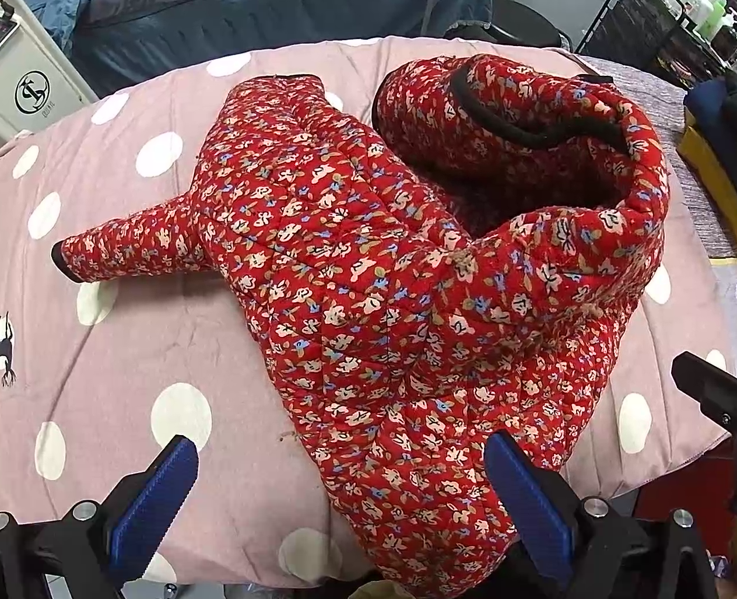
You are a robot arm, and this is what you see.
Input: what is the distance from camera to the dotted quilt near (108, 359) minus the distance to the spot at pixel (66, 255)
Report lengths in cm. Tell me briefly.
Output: The dotted quilt near (108, 359) is farther by 6.1cm.
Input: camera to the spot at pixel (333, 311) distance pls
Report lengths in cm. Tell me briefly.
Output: 20.6cm.
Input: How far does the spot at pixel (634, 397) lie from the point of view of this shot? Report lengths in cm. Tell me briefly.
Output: 34.5cm from the camera.
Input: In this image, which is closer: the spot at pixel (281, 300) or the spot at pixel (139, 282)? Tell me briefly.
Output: It's the spot at pixel (281, 300).
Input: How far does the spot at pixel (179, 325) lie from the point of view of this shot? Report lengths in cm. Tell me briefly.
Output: The camera is 32.6cm from the spot at pixel (179, 325).
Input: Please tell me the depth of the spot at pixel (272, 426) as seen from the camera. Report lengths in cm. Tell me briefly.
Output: Its depth is about 31.1cm.
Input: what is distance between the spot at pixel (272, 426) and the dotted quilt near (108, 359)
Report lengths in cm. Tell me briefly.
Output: About 19.7cm.
